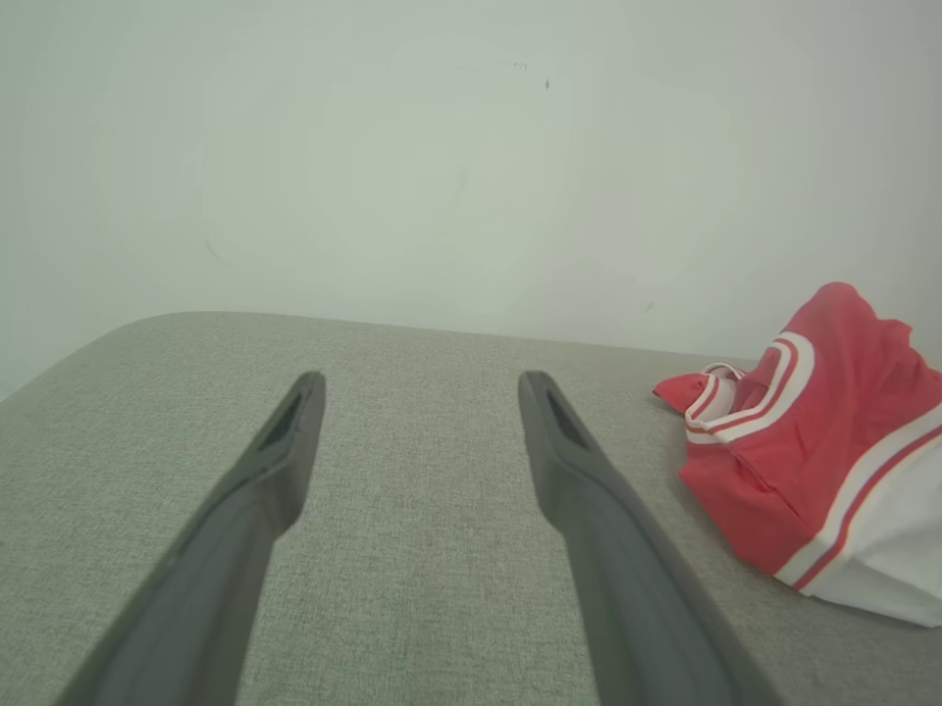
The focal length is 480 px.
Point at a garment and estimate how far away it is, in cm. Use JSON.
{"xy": [835, 472], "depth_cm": 22.5}
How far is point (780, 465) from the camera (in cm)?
23.2
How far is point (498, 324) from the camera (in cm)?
65.4
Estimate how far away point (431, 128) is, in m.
0.555
